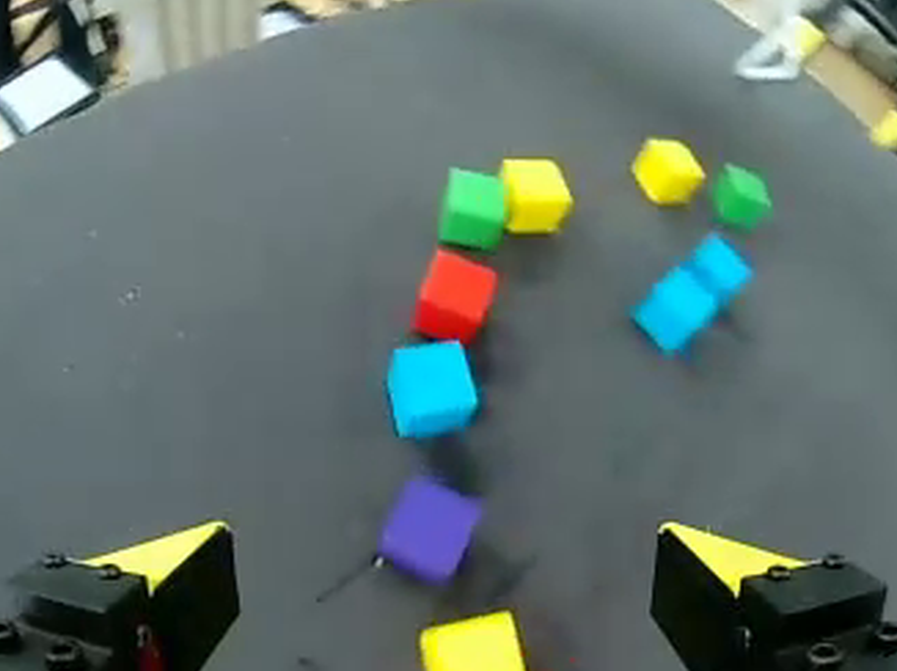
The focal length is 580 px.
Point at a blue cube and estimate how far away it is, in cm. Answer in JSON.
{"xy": [433, 391], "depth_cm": 24.1}
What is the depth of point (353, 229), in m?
0.31
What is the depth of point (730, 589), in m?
0.07
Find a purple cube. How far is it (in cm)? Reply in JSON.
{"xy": [433, 521], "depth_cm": 21.3}
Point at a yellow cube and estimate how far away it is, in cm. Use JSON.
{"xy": [477, 666], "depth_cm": 18.7}
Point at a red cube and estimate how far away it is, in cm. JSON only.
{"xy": [458, 287], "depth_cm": 27.1}
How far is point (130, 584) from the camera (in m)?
0.07
